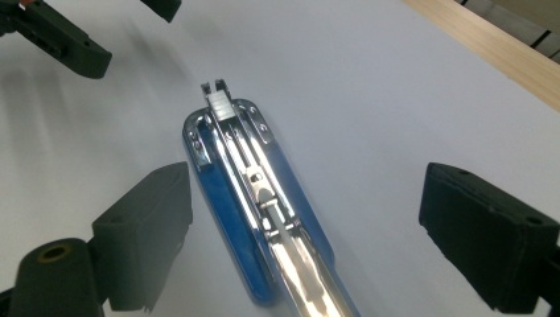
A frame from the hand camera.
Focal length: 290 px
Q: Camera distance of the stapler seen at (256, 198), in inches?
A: 5.9 in
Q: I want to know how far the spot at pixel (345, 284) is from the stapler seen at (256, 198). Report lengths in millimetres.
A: 67 mm
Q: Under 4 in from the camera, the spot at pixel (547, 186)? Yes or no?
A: no
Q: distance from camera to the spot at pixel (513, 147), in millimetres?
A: 209 mm
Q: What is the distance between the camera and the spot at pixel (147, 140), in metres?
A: 0.205 m
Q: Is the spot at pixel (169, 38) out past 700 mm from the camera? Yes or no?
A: no
